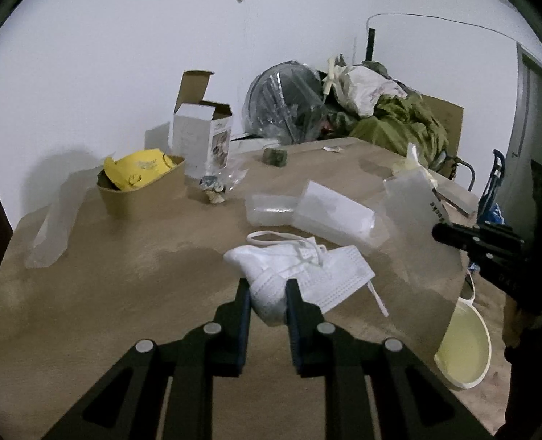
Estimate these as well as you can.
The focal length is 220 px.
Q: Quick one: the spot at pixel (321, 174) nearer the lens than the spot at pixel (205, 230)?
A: No.
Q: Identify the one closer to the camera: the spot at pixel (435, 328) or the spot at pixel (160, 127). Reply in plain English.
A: the spot at pixel (435, 328)
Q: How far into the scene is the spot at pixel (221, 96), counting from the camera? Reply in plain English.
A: The spot at pixel (221, 96) sits about 0.724m away.
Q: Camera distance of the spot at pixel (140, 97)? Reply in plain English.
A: It's roughly 0.487m from the lens.
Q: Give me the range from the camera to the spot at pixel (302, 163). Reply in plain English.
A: Depth: 0.563m.
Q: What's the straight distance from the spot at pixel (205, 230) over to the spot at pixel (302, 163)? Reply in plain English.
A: The distance is about 0.352m.
